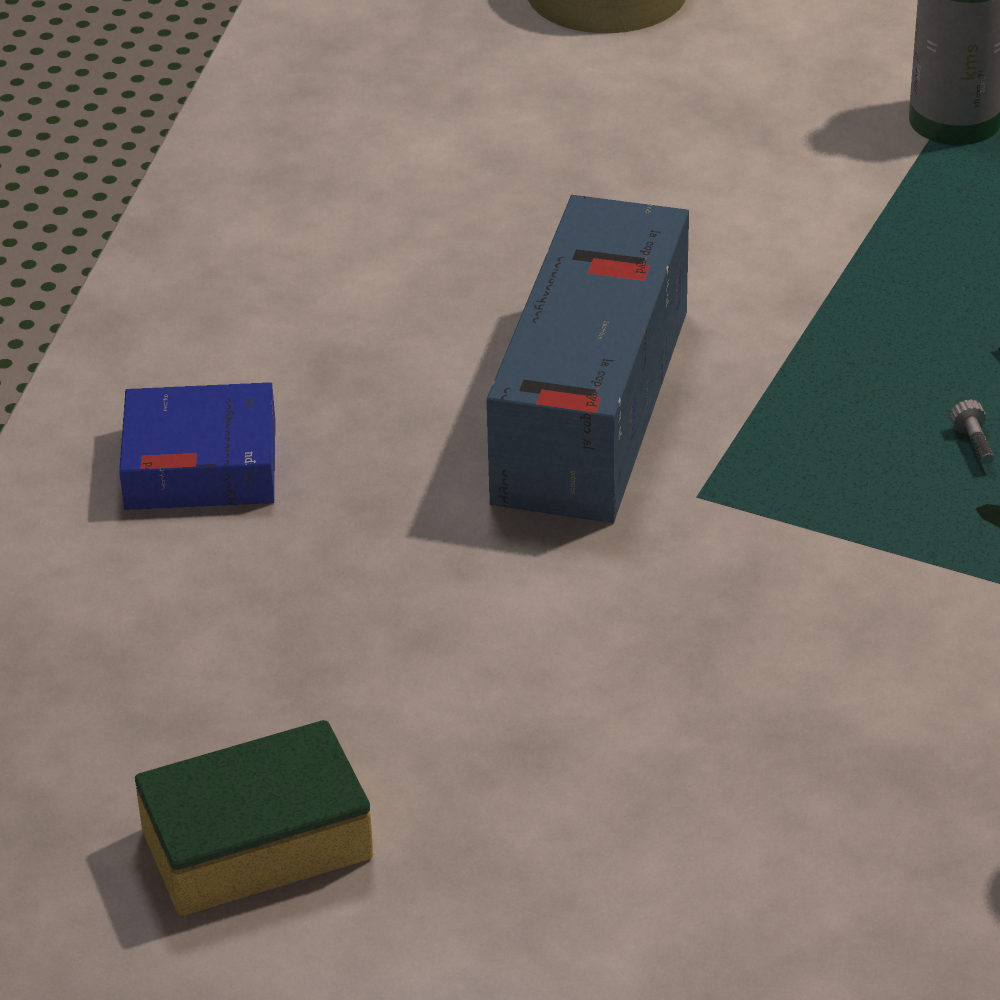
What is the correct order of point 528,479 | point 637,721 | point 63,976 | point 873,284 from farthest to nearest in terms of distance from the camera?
1. point 873,284
2. point 528,479
3. point 637,721
4. point 63,976

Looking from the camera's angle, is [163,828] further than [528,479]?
No

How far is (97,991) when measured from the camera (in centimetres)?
143.8

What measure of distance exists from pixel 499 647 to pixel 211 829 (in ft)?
0.718

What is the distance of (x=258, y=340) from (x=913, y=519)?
41.0 centimetres

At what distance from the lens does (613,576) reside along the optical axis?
1654mm

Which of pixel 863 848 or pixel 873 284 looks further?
pixel 873 284

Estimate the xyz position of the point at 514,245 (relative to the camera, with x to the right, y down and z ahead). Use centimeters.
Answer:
(0.9, -15.7, 188.9)

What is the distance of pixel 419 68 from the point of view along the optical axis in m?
2.046

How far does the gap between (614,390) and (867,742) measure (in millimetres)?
243

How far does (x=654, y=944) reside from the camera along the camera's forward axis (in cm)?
145.3

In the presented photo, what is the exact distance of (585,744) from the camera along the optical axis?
1.556 meters

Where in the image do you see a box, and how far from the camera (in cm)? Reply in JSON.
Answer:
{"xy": [588, 359], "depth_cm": 167.5}

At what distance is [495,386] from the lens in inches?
65.30

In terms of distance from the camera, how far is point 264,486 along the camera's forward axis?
1.697 m

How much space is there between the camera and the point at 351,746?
1559 millimetres

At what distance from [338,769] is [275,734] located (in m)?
0.041

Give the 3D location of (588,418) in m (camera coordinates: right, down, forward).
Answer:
(0.048, -0.044, 1.642)
